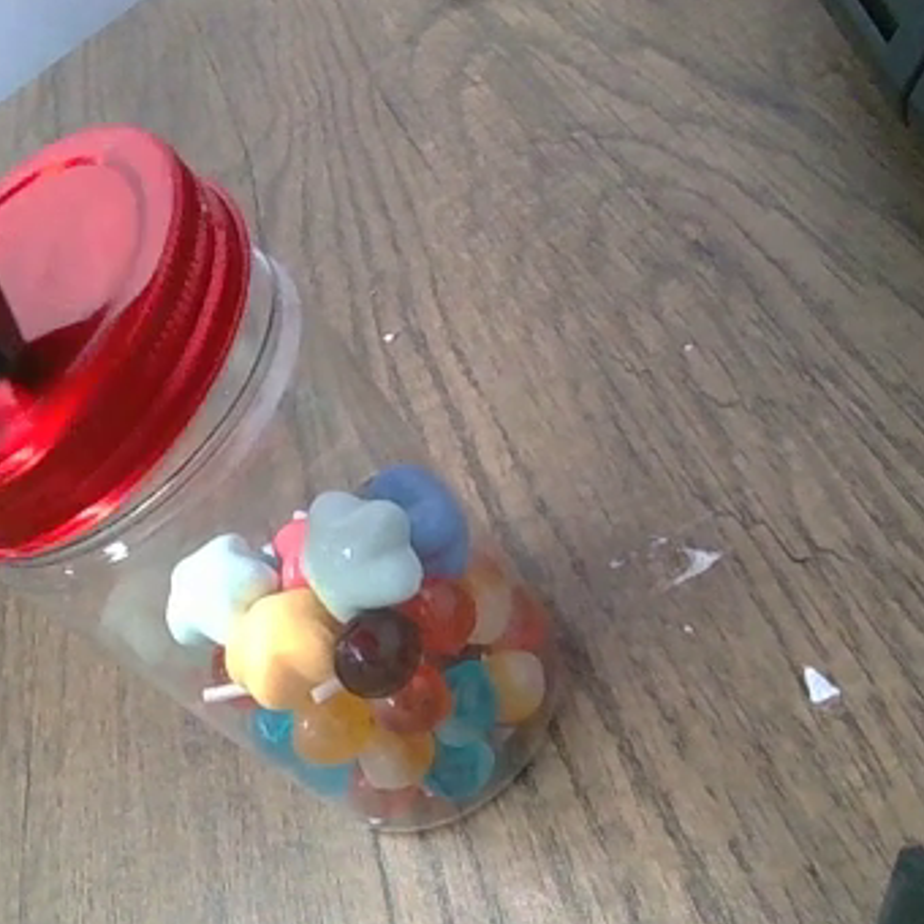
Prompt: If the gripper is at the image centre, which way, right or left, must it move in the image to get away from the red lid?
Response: right

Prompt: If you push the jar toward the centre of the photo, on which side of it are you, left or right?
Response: left

